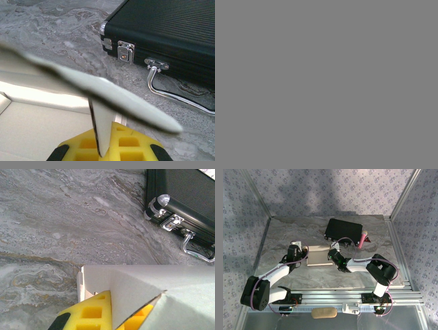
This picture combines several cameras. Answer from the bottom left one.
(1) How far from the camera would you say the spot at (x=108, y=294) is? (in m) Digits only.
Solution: 0.083
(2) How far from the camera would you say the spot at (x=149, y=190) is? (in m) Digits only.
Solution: 0.285
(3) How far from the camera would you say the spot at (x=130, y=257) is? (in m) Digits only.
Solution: 0.228
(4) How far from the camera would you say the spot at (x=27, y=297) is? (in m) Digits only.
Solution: 0.149
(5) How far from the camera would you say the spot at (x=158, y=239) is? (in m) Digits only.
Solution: 0.275
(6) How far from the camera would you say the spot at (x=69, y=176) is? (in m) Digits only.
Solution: 0.248
